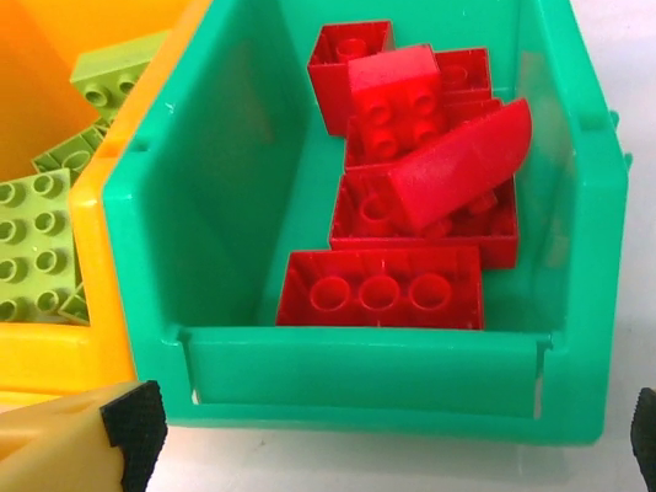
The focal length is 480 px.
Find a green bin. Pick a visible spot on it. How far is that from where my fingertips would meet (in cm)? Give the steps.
Where the fingertips would meet: at (397, 410), depth ≈ 9.4 cm
Green bin: at (369, 373), depth ≈ 12.1 cm
Forward = object depth - fingertip depth = 12.1 - 9.4 = 2.7 cm
Right of the fingertips ≈ -0.7 cm
Down from the fingertips ≈ 0.0 cm
Straight-line distance = √(forward² + right² + down²) = √(2.7² + (-0.7)² + 0.0²) = 2.8 cm
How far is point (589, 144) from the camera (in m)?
0.104
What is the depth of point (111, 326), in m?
0.127
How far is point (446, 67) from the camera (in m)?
0.215
